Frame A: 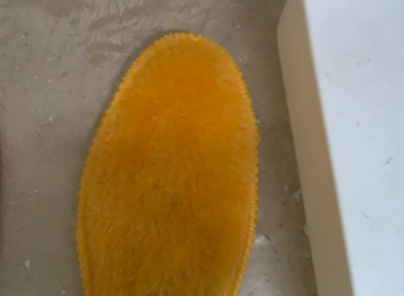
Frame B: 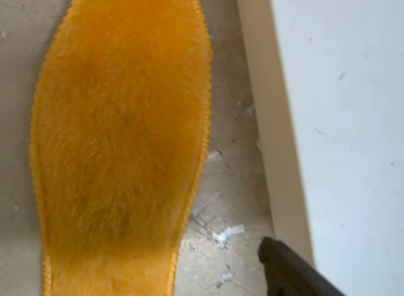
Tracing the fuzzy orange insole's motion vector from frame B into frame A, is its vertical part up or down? down
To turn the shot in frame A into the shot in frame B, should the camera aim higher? no
